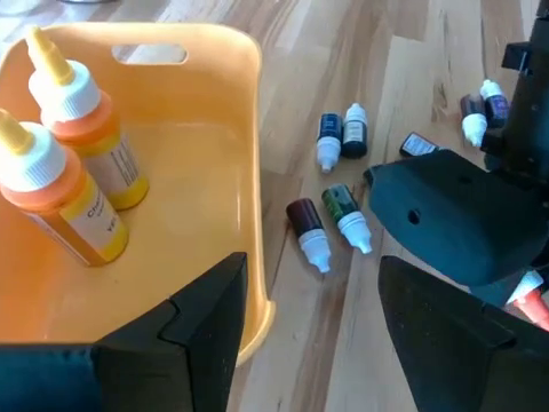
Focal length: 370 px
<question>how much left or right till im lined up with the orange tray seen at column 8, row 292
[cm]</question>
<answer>left by 15.5 centimeters</answer>
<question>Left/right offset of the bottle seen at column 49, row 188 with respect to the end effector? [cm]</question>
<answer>left by 11.5 centimeters</answer>
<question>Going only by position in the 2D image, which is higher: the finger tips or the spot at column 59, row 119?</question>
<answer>the spot at column 59, row 119</answer>
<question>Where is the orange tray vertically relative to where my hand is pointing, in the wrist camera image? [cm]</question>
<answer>down by 5.0 centimeters</answer>
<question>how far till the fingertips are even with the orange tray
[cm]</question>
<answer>approx. 6.7 centimeters</answer>
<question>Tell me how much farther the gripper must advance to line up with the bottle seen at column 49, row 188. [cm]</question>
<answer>approx. 5.8 centimeters</answer>
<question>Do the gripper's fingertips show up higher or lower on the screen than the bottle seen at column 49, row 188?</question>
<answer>lower</answer>
